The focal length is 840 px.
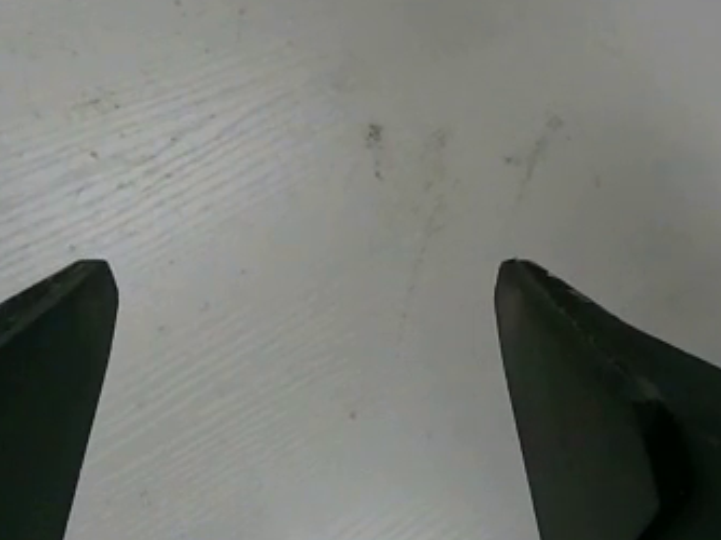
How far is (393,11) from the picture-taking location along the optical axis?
375 mm

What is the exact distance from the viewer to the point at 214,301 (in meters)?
0.31

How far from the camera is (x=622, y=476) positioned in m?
0.09

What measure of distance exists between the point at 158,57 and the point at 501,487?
21.9 cm

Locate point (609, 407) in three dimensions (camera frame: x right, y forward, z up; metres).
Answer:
(0.027, 0.093, -0.015)

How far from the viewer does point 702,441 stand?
0.238 ft

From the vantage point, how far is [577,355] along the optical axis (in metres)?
0.10

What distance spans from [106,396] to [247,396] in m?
0.05

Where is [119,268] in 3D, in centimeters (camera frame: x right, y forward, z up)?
(-8.6, 29.9, 0.1)

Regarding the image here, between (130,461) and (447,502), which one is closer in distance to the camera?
(130,461)

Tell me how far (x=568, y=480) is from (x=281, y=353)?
0.711 feet

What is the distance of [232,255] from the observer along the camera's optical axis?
31.9cm

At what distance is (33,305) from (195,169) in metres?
0.21

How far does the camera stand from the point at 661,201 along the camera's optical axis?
421 millimetres

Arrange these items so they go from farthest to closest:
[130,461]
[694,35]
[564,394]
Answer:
[694,35], [130,461], [564,394]

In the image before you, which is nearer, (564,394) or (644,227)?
(564,394)

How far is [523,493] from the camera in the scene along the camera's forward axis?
1.162 ft

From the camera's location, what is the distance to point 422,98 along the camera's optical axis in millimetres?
372

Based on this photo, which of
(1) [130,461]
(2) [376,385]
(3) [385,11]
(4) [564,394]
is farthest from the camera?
(3) [385,11]

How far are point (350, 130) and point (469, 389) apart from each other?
11.8 centimetres

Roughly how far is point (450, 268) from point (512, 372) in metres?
0.22

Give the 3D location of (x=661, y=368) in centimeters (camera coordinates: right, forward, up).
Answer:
(3.3, 9.5, -1.1)
